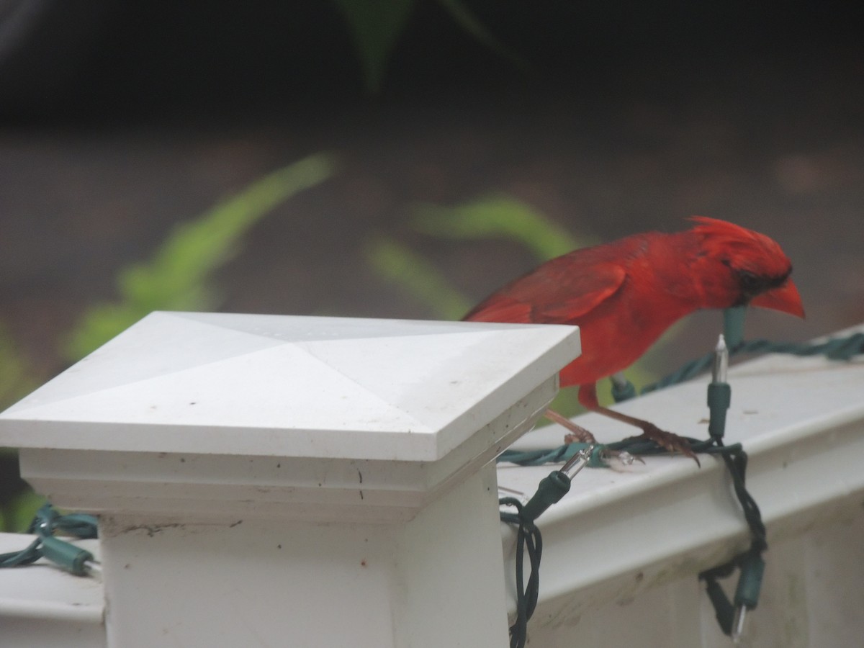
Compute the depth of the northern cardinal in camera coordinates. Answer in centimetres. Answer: 67.2
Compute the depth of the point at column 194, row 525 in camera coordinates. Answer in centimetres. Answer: 44.1
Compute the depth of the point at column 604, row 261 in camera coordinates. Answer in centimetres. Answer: 67.3
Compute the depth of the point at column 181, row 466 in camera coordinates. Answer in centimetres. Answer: 42.5
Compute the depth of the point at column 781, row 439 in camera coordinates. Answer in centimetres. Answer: 57.5
